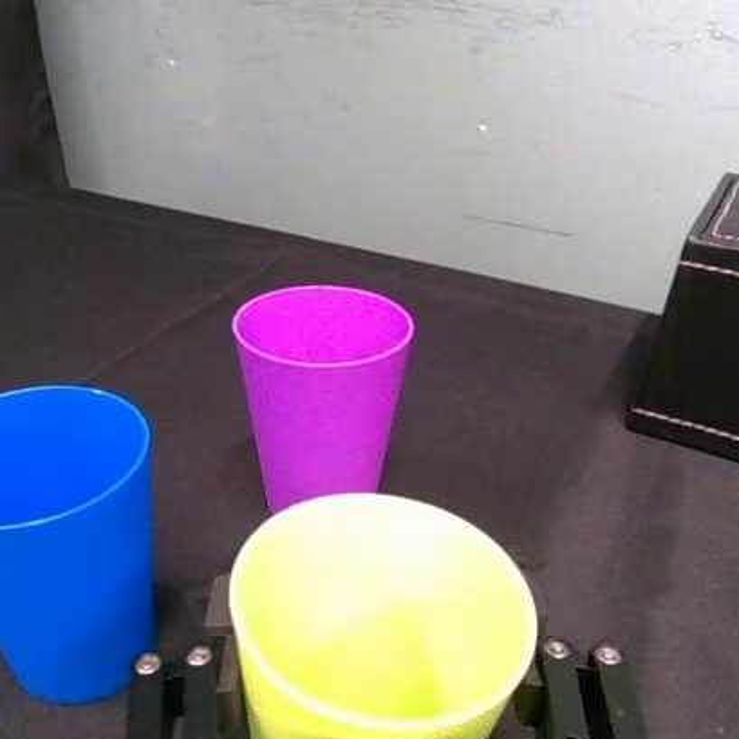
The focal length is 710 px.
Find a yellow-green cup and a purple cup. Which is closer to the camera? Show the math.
Yellow-green cup: pixel (383, 615), depth ≈ 18.5 cm
Purple cup: pixel (320, 429), depth ≈ 24.4 cm
Comparison: 18.5 < 24.4
Closer to the camera: yellow-green cup
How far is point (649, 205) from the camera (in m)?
0.656
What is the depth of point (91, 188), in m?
1.029
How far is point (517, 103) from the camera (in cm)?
67.2
